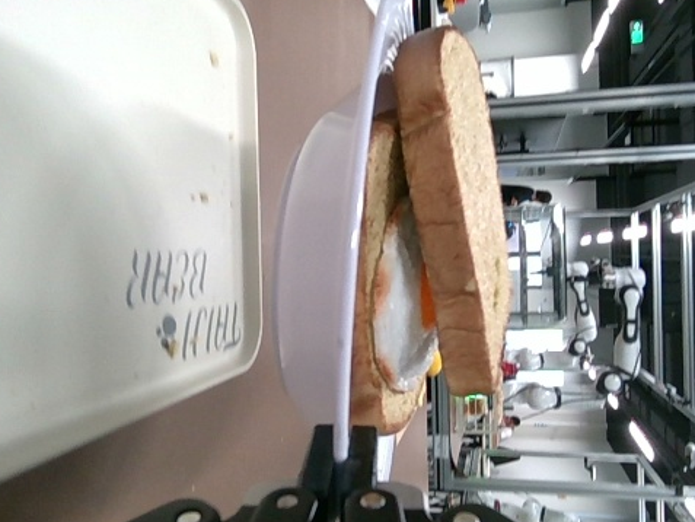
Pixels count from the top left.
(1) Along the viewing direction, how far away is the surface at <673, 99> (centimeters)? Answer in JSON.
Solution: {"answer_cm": 122.1}
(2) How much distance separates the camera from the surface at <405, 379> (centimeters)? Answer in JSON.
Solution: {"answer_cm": 19.6}
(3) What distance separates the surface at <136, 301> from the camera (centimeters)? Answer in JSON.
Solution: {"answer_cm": 30.6}
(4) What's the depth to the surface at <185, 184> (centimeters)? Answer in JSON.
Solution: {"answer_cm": 35.7}
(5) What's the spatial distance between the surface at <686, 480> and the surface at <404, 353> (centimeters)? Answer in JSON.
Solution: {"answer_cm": 216.8}
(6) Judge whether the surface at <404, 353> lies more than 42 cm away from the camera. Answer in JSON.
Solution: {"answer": false}
